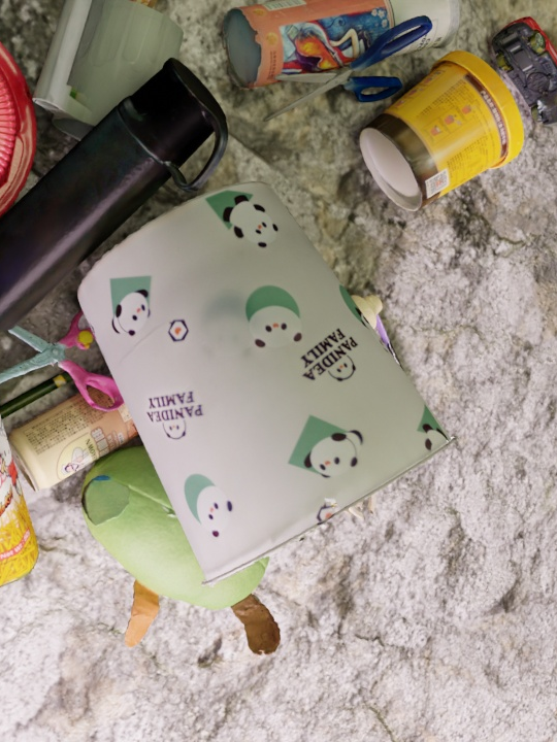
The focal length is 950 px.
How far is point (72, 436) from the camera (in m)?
0.783
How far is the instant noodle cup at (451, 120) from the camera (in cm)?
89.7
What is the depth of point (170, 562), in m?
0.812
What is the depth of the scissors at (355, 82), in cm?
85.1
